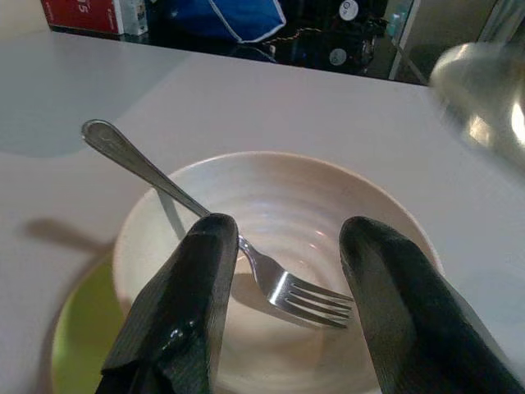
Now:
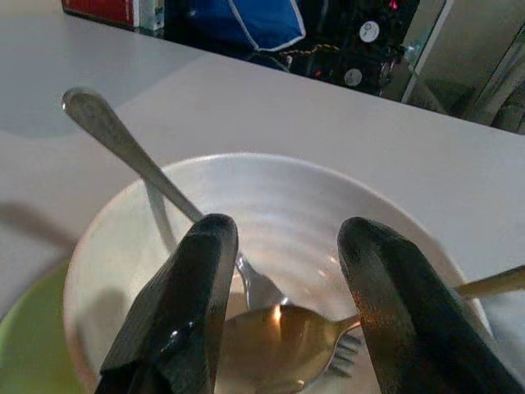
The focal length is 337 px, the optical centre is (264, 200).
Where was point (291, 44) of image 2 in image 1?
[273, 33]
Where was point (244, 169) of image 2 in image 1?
[240, 166]
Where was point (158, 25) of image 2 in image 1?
[142, 30]
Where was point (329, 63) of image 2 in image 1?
[313, 46]
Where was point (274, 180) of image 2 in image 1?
[267, 172]
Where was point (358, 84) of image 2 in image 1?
[343, 63]
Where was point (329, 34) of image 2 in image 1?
[309, 16]
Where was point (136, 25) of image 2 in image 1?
[121, 32]
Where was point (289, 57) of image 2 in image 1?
[273, 47]
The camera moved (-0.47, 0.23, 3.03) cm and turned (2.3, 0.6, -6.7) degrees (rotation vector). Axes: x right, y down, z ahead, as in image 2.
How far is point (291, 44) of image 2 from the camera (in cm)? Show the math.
Match in image 1: (273, 33)
Lens distortion: small
Without the rotation = (273, 33) rotated by (-2.3, -0.6, 6.7) degrees = (288, 52)
Shift in y = 52 - 44 = 8 px, too small to triangulate
Depth ≈ 73.5 cm
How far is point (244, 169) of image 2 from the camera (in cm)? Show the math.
Match in image 1: (240, 166)
Lens distortion: small
Without the rotation = (240, 166) rotated by (-2.3, -0.6, 6.7) degrees = (240, 177)
Shift in y = 177 - 169 = 8 px, too small to triangulate
Depth ≈ 20.1 cm
